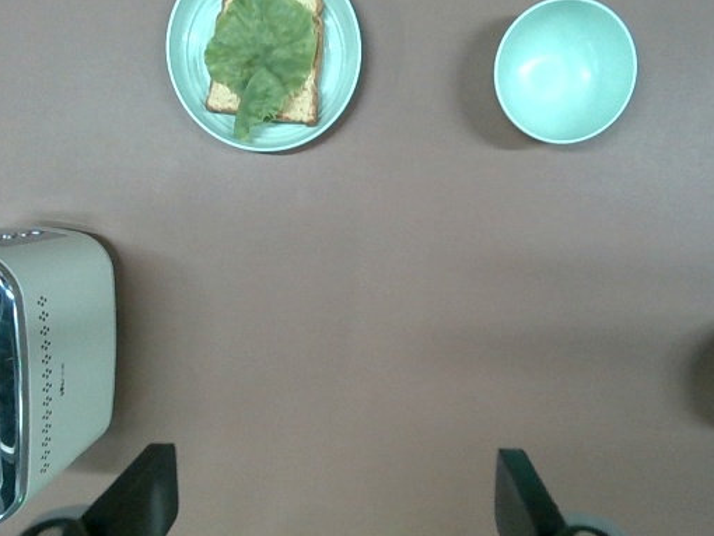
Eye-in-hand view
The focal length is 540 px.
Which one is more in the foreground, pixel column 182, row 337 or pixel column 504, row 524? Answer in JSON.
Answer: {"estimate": "pixel column 504, row 524"}
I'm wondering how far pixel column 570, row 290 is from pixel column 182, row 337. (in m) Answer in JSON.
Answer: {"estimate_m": 0.442}
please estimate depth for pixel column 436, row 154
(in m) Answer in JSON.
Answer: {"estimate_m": 0.580}
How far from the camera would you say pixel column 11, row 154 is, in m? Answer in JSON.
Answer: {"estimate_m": 0.604}
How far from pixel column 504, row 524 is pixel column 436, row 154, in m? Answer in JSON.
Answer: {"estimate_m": 0.483}
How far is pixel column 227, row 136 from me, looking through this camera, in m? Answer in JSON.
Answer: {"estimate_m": 0.570}
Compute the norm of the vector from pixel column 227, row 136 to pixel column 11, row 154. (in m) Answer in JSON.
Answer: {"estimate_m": 0.248}
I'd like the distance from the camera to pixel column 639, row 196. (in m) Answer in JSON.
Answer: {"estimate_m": 0.574}
